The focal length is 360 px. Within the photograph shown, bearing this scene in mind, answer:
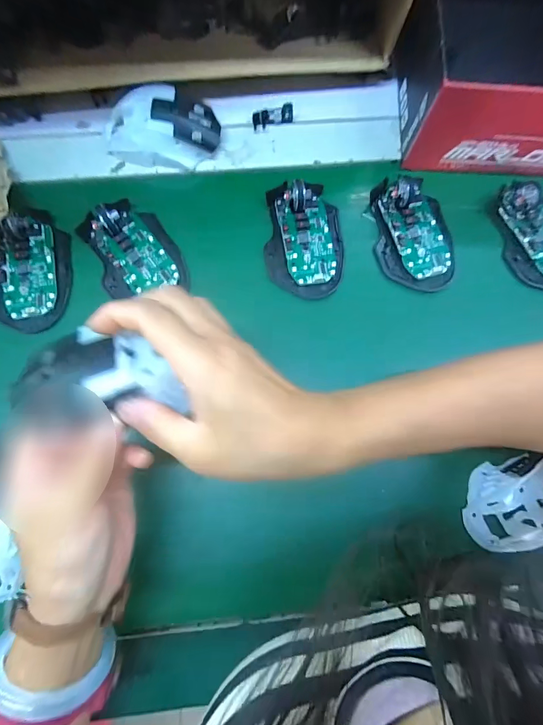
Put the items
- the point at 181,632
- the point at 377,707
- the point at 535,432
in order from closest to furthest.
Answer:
the point at 377,707 → the point at 535,432 → the point at 181,632

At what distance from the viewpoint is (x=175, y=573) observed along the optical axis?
28.0 centimetres

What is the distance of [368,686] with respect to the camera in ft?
0.587

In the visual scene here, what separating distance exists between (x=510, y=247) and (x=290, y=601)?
382 mm

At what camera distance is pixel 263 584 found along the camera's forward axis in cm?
28.8

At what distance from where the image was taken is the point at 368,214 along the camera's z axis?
35.3cm

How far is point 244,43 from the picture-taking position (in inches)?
14.00

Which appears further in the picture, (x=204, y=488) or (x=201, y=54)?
(x=201, y=54)

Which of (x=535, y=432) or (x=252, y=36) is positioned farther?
(x=252, y=36)

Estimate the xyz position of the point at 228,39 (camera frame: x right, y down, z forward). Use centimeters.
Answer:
(-4.3, -32.3, 35.5)

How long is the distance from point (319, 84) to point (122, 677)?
0.564m

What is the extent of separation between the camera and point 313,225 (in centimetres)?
34.2

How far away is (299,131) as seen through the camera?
0.373 m

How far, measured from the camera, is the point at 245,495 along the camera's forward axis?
30.5cm

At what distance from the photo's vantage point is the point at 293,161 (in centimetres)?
36.9

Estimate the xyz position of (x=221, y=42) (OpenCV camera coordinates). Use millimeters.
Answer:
(-50, -321, 357)

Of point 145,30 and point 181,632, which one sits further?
point 145,30

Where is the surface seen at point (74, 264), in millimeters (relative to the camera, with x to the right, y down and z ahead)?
(-185, -92, 333)

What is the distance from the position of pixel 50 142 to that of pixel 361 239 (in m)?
0.335

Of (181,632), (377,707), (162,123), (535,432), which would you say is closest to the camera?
(377,707)

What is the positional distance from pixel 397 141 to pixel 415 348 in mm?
224

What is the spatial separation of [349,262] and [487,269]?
135 mm

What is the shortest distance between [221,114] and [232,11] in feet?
0.318
